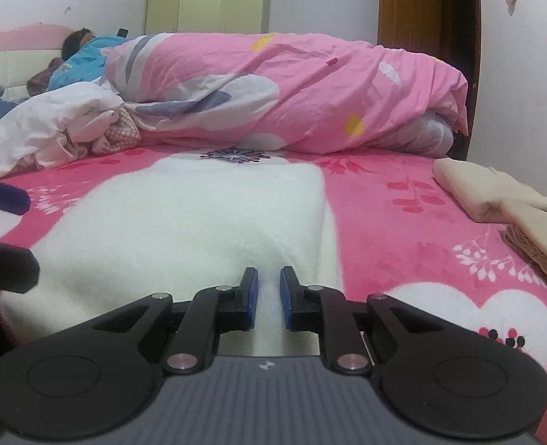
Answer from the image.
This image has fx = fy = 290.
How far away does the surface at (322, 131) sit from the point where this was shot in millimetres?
597
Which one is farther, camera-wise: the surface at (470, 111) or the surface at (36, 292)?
surface at (470, 111)
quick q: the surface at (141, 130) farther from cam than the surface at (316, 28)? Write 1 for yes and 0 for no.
0
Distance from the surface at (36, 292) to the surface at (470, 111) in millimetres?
2351
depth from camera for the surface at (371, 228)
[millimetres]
325
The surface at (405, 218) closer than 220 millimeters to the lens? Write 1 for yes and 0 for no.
0
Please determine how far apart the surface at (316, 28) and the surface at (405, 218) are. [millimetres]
2525
